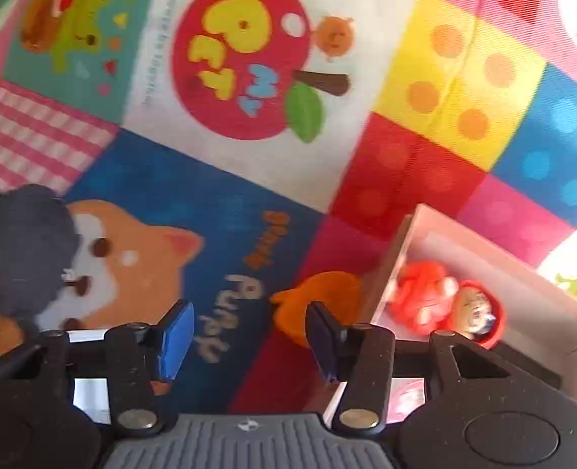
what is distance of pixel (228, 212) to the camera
28.2 cm
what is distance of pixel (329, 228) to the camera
28.8 cm
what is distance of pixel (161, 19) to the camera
25.8 cm
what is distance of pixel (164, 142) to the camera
30.7 cm
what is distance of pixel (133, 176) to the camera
28.6 cm
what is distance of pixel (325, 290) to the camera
23.1 cm
